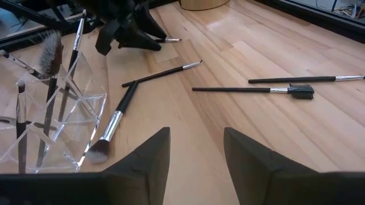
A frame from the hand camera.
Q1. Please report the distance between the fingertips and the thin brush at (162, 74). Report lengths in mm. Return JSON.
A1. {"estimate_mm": 210}

